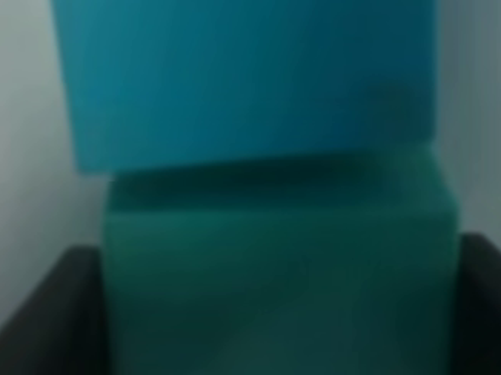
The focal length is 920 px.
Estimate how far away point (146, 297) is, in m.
0.11
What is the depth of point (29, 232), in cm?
14.3
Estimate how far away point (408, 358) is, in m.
0.11
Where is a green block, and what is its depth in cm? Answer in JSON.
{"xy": [282, 289], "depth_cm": 11.1}
